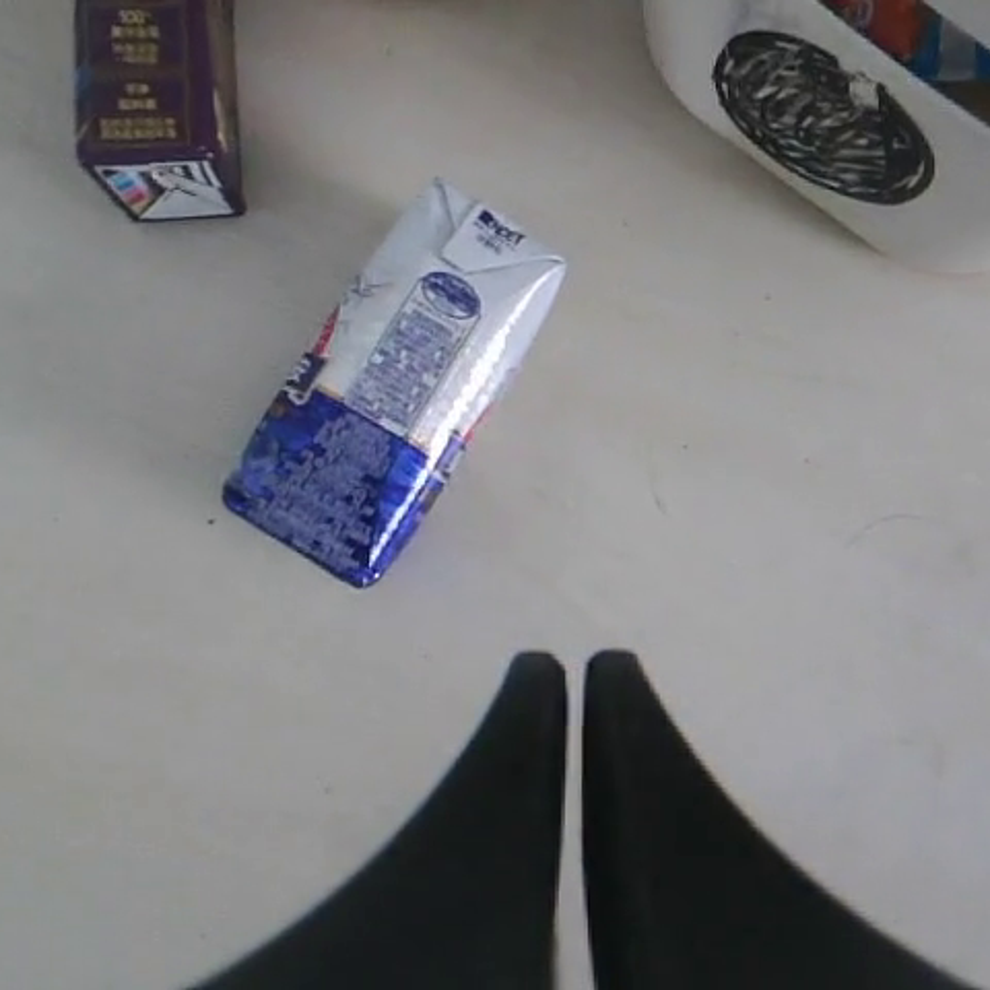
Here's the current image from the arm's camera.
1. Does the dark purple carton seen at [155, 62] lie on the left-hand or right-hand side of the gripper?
Confirmed: left.
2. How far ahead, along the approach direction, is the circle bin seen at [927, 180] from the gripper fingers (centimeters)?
17.9 centimeters along the approach axis.
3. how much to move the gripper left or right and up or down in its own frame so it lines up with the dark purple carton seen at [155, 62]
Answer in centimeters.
Shift 10.8 centimeters left and 7.4 centimeters up.
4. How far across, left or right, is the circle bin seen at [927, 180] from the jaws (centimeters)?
Estimate: 9.3 centimeters right.
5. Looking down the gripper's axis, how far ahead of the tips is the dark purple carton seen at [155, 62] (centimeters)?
17.9 centimeters or so.
